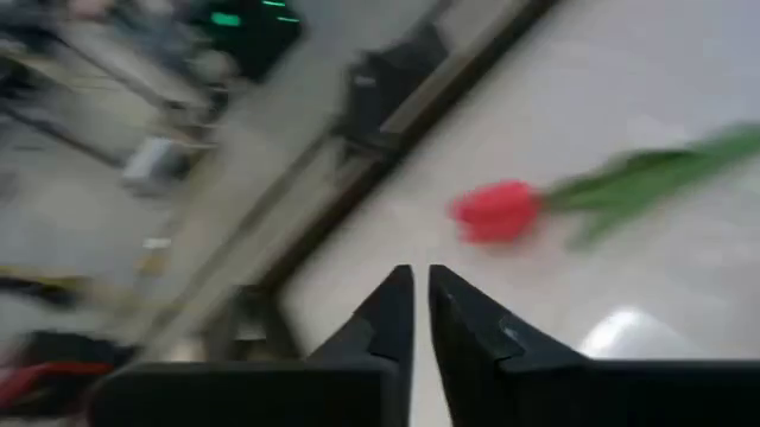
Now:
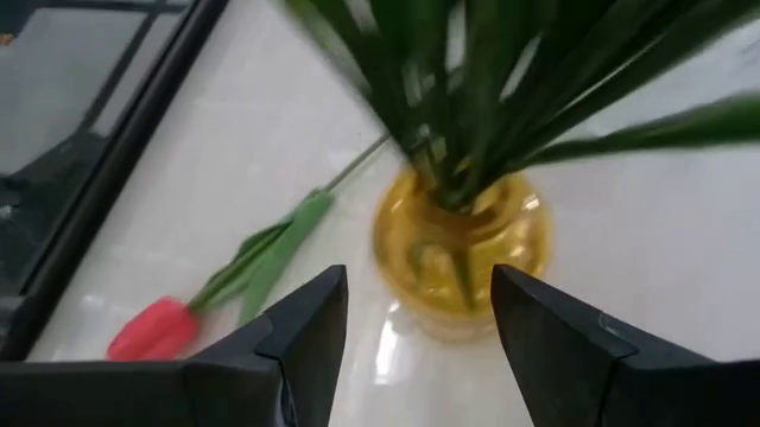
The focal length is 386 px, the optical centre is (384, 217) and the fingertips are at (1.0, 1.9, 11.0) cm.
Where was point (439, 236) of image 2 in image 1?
out of view
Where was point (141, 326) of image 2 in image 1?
[483, 200]
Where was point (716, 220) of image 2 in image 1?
out of view
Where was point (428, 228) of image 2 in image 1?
out of view
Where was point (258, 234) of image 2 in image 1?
[640, 151]
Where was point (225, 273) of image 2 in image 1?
[581, 179]
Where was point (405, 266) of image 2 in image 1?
out of view
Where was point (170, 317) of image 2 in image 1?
[513, 201]
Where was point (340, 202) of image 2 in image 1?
out of view
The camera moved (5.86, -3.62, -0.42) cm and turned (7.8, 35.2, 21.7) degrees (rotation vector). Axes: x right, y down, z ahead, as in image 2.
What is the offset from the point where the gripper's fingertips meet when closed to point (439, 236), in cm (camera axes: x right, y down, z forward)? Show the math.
Same point in image 1: out of view, so can't triangulate
Depth by eye ≈ 11.7 cm
Right of the camera = (x − centre x) × depth ÷ focal length = (439 − 384) × 11.7 ÷ 386 = 1.7 cm
Down from the camera = (y − centre y) × depth ÷ focal length = (236 − 217) × 11.7 ÷ 386 = 0.6 cm
Offset = (right, down, depth) − fingertips = (1.7, 0.6, 11.7) − (1.0, 1.9, 11.0) = (0.7, -1.3, 0.7) cm
Would closing now pinch that exact spot? maybe
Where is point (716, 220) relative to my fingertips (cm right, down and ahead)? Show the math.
Same point in image 1: out of view, so can't triangulate
Depth by eye ≈ 21.4 cm
Right of the camera ≈ 18.7 cm
Down from the camera ≈ 0.2 cm
Offset = (right, down, depth) − fingertips = (18.7, 0.2, 21.4) − (1.0, 1.9, 11.0) = (17.7, -1.7, 10.4) cm
Would closing now pinch that exact spot? no
